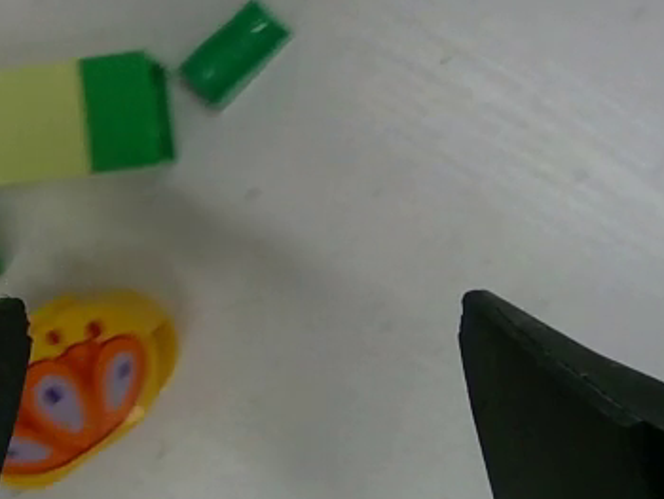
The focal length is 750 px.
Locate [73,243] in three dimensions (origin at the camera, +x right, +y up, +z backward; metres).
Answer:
(-0.082, 0.002, -0.232)

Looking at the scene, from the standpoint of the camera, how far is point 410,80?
0.231 m

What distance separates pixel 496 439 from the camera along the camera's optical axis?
130 millimetres

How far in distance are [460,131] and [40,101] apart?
0.407 feet

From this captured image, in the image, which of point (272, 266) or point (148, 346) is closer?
point (148, 346)

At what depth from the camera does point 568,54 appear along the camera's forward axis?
0.763 feet

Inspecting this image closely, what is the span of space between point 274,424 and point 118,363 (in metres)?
0.060

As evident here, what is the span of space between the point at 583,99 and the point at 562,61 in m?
0.013

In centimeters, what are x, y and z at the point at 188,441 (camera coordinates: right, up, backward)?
(-4.6, -6.2, -24.2)

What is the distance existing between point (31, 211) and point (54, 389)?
60 millimetres

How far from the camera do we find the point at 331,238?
23.6 cm

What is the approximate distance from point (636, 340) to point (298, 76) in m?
0.134

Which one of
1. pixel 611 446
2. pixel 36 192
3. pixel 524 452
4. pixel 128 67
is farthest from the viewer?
pixel 36 192

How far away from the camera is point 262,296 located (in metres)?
0.237

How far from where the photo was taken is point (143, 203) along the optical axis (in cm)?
23.2

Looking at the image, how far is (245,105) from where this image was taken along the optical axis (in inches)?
9.04

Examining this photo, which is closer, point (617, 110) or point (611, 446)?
point (611, 446)

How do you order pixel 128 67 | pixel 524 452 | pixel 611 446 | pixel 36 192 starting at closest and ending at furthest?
pixel 611 446 → pixel 524 452 → pixel 128 67 → pixel 36 192

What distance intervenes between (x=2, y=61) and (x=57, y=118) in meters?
0.046

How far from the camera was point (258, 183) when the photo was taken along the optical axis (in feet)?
0.763

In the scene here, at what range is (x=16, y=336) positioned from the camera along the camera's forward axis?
0.139 meters

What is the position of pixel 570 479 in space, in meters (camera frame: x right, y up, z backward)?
(0.030, -0.029, -0.100)

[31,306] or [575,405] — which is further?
[31,306]
